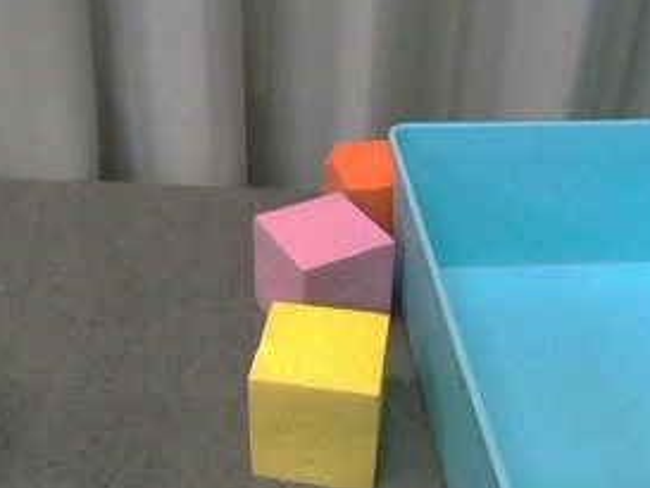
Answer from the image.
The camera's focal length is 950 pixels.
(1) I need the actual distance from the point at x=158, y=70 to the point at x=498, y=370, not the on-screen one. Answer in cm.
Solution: ~31.0 cm
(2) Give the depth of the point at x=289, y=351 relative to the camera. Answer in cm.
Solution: ~43.8 cm
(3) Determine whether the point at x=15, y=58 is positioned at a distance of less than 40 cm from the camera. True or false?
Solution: false
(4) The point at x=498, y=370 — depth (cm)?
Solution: ~52.9 cm
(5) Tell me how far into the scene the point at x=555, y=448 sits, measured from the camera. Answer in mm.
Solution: ~481 mm
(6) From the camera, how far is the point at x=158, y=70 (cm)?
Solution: ~65.4 cm
